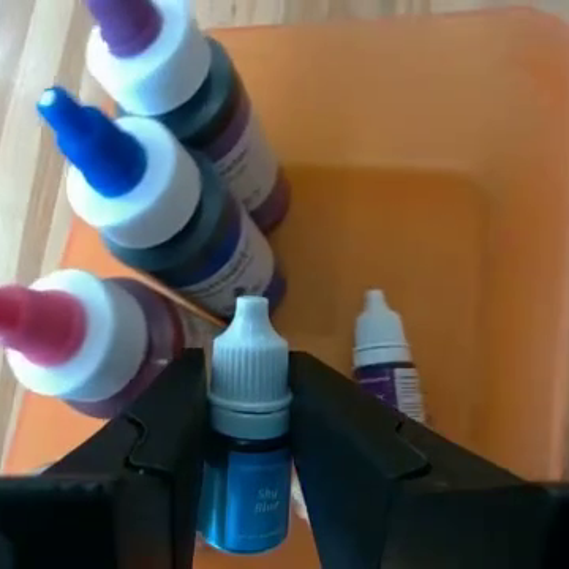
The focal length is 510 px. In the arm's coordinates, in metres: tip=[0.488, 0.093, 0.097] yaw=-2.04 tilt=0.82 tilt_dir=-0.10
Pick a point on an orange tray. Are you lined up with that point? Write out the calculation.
Orange tray: at (522, 237)
Going straight down, the gripper lands at: (256, 378)
Offset right in the image ≈ 0.073 m
Offset up in the image ≈ 0.057 m
Image right, in the arm's axes = (cos(yaw), sin(yaw)) = (cos(-2.04), sin(-2.04)) = (-0.452, -0.892)
Image up, in the arm's axes = (-sin(yaw), cos(yaw)) = (0.892, -0.452)
Move = offset right * image right + offset up * image up = 0.073 * (-0.452, -0.892) + 0.057 * (0.892, -0.452) = (0.018, -0.091) m
New position = tip + move = (0.488, 0.093) + (0.018, -0.091) = (0.506, 0.002) m
Length of the move = sqrt(0.018^2 + (-0.091)^2) = 0.093 m
Lined up (within 0.02 m)? 0.093 >= 0.02, so no
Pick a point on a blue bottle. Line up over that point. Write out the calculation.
Blue bottle: at (250, 427)
Going straight down, the gripper lands at: (256, 378)
Offset right in the image ≈ 0.003 m
Offset up in the image ≈ -0.012 m
Image right, in the arm's axes = (cos(yaw), sin(yaw)) = (cos(-2.04), sin(-2.04)) = (-0.452, -0.892)
Image up, in the arm's axes = (-sin(yaw), cos(yaw)) = (0.892, -0.452)
Move = offset right * image right + offset up * image up = 0.003 * (-0.452, -0.892) + (-0.012) * (0.892, -0.452) = (-0.012, 0.003) m
New position = tip + move = (0.488, 0.093) + (-0.012, 0.003) = (0.476, 0.096) m
Length of the move = sqrt((-0.012)^2 + 0.003^2) = 0.012 m
Already lined up (within 0.02 m)? 0.012 < 0.02, so yes
